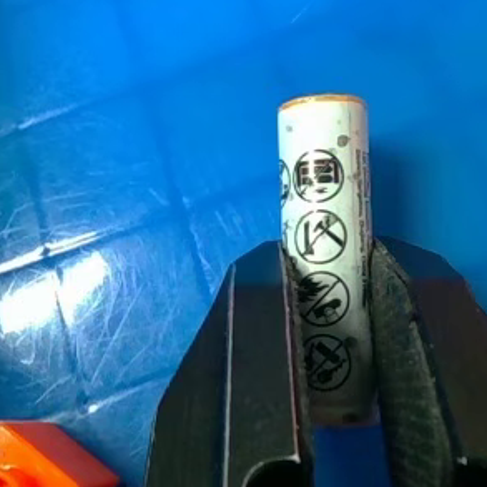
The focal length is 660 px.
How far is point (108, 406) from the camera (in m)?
0.111
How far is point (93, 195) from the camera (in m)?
0.124
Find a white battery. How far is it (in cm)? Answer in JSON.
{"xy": [326, 221], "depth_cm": 9.5}
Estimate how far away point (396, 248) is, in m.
0.091
